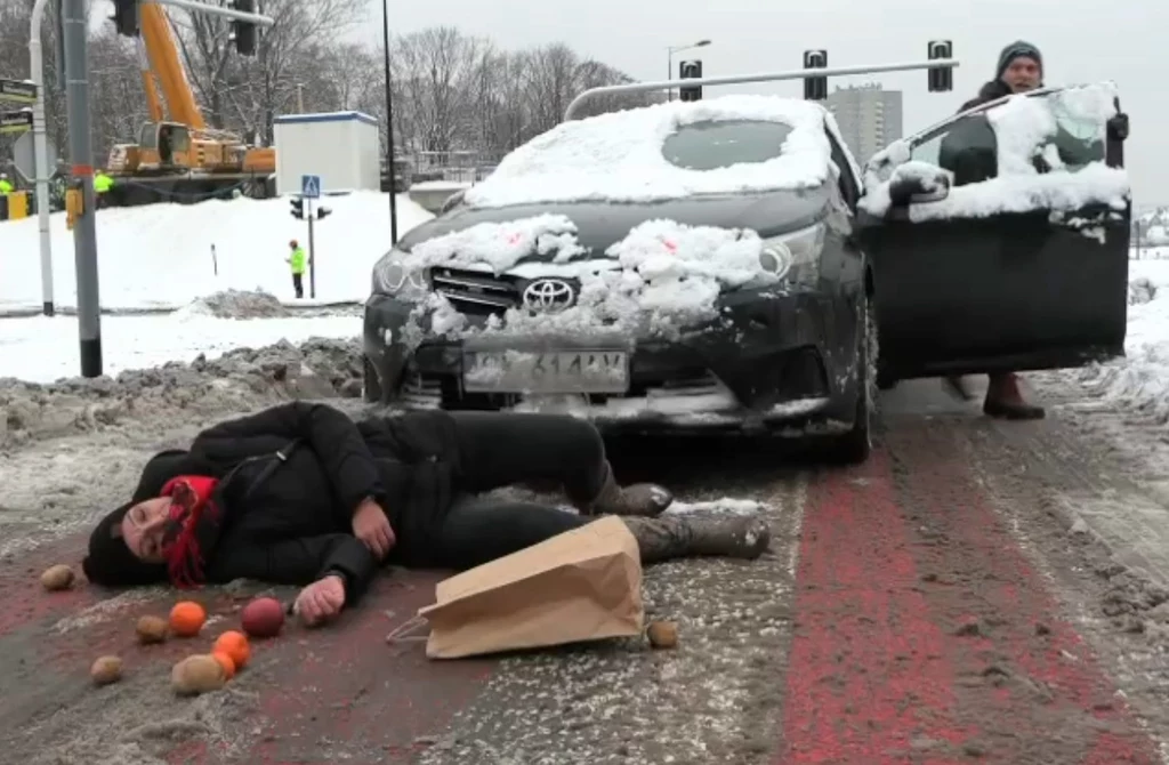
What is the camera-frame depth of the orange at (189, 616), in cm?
320.1
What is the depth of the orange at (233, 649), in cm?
297.3
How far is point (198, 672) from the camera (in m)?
2.799
